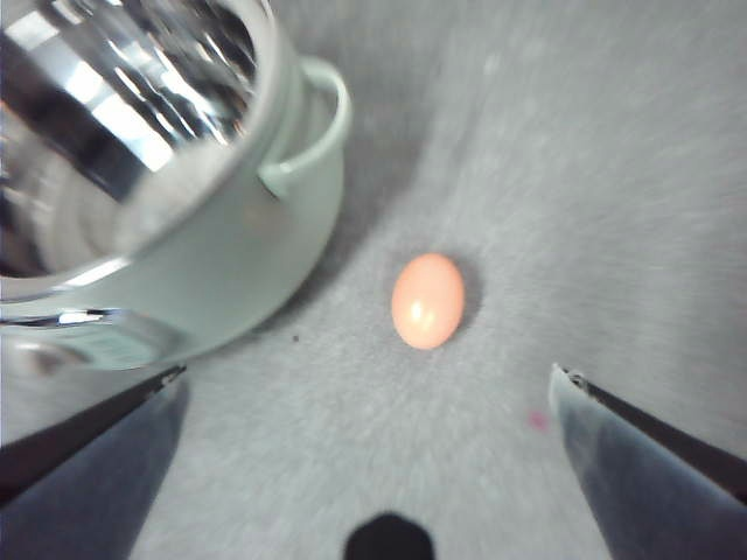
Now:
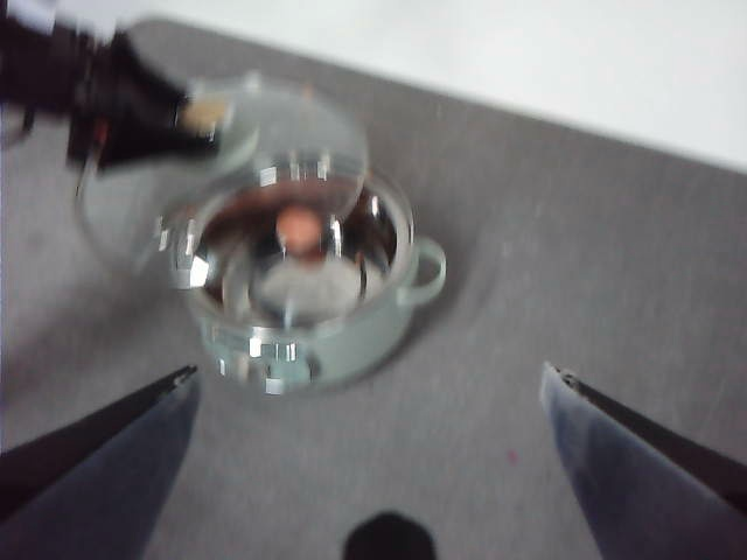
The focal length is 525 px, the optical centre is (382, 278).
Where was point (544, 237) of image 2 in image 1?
[552, 27]
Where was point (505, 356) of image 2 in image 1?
[507, 240]
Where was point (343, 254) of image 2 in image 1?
[223, 130]
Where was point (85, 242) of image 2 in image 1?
out of view
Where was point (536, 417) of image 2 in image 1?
[571, 334]
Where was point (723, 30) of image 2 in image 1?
out of view
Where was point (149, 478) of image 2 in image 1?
on the gripper
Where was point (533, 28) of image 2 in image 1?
out of view
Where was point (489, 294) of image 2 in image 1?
[470, 143]
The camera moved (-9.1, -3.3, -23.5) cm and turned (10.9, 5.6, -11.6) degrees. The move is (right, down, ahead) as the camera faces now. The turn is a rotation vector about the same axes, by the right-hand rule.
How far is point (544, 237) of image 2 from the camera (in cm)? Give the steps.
In image 1: (552, 27)
Lens distortion: small
Without the rotation = (552, 27) rotated by (-10.9, -5.6, 11.6) degrees = (521, 175)
Shift in y = 175 − 237 = -62 px
Pixels from centre = 175 − 278 = -103 px
Depth = (focal length × move down − pixels from centre × move ahead) / shift = (525 × (-3.3) − (-103) × (-23.5)) / (-62) = (-1732.5 − 2420.5) / (-62) = -4153 / (-62) = 67.0 cm
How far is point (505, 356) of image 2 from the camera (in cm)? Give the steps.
In image 1: (507, 240)
Lens distortion: small
Without the rotation = (507, 240) rotated by (-10.9, -5.6, 11.6) degrees = (450, 360)
Shift in x = 450 − 505 = -55 px
Pixels from centre = 450 − 382 = 68 px
Depth = (focal length × move right − pixels from centre × move ahead) / shift = (525 × (-9.1) − 68 × (-23.5)) / (-55) = (-4777.5 − (-1598)) / (-55) = -3179.5 / (-55) = 57.8 cm
